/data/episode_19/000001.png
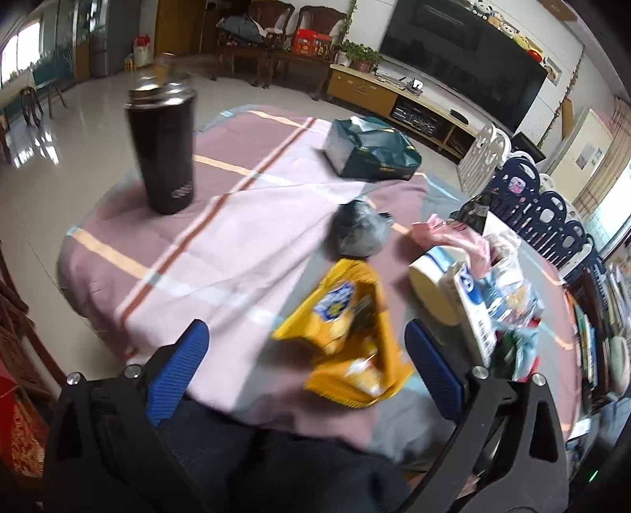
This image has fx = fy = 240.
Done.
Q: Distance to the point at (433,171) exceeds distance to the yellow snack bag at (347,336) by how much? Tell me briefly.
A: The point at (433,171) is farther by 58 inches.
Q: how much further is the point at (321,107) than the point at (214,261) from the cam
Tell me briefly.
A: 64 inches.
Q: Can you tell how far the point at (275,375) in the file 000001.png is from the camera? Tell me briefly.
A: Approximately 7 inches.
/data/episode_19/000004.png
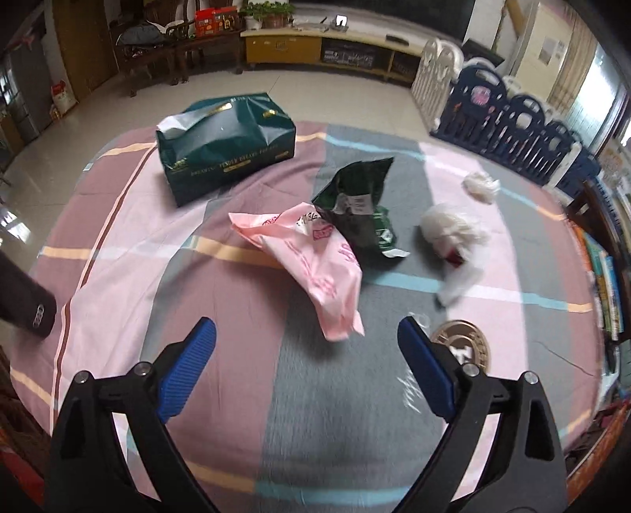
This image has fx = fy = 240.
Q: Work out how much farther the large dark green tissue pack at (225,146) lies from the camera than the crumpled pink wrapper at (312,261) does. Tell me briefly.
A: Roughly 2 inches.
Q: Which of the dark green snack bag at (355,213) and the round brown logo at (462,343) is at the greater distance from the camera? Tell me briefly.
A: The round brown logo, it's more distant.
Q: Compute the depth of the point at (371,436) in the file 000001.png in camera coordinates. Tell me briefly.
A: 6 inches from the camera.
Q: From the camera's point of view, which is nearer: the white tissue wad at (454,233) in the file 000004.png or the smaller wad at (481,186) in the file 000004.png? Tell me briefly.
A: Going with the white tissue wad.
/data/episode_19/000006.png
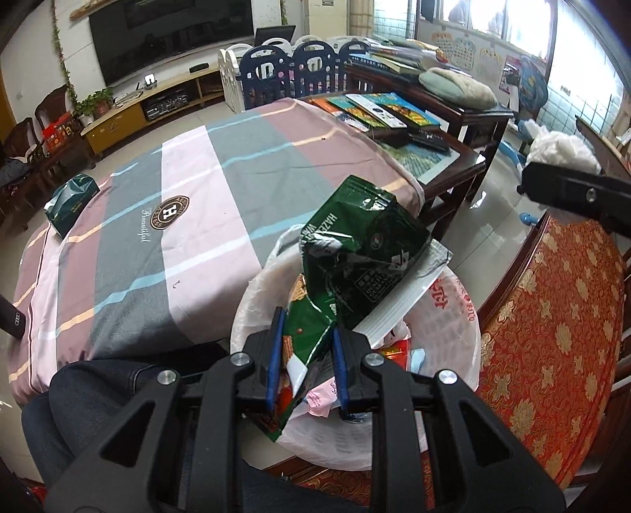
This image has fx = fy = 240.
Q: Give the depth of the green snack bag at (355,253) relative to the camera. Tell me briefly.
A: The camera is 4 inches from the green snack bag at (355,253).
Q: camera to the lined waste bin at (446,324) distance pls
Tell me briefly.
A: Approximately 11 inches.
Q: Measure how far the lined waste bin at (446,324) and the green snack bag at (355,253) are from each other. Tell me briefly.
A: 10 inches
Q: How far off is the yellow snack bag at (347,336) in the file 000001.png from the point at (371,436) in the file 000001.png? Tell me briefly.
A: Straight line: 4 inches.
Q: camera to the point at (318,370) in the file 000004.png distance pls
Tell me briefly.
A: I'd estimate 7 inches.
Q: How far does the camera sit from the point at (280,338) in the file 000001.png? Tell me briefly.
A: It's about 6 inches away.
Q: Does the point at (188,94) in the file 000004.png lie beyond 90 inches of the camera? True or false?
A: False.
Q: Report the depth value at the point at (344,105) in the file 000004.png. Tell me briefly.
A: 53 inches, roughly.
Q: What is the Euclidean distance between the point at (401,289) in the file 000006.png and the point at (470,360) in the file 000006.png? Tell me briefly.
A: My estimate is 7 inches.
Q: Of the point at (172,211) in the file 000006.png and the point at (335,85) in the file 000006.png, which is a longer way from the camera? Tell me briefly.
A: The point at (335,85) in the file 000006.png is the more distant one.
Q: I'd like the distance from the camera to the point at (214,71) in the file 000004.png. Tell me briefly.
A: The point at (214,71) in the file 000004.png sits about 66 inches away.
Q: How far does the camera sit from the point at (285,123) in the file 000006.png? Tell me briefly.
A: 21 inches from the camera.
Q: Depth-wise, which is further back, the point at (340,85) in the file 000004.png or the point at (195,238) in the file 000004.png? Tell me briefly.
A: The point at (340,85) in the file 000004.png lies farther out.
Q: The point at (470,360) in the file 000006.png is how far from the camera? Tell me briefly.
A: Roughly 8 inches from the viewpoint.
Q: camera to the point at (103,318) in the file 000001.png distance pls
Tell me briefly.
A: Roughly 7 inches from the viewpoint.
